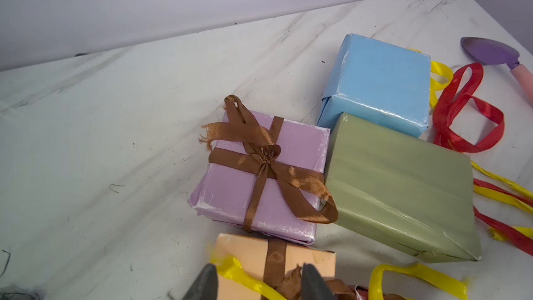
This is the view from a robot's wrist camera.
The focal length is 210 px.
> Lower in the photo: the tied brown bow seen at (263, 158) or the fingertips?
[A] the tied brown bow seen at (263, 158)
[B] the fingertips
B
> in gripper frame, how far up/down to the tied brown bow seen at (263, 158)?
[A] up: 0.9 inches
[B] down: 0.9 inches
B
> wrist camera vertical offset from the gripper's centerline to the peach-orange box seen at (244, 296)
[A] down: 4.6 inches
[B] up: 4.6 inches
A
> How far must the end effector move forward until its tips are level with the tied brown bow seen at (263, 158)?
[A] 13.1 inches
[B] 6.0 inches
B
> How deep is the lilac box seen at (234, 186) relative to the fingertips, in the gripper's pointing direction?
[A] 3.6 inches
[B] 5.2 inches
B
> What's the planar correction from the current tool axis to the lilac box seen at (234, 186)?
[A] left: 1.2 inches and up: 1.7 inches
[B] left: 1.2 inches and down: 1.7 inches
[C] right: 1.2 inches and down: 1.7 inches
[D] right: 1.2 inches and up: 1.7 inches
B
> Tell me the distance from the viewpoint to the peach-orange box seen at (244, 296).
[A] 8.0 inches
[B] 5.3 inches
A
